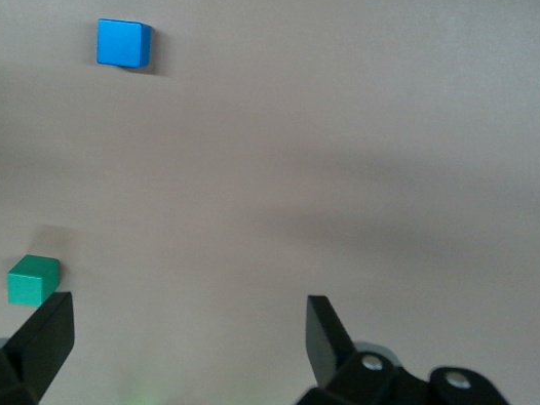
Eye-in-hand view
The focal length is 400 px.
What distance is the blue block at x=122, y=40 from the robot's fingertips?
approx. 35.0 centimeters
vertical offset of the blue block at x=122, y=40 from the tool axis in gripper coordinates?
16.0 centimeters up
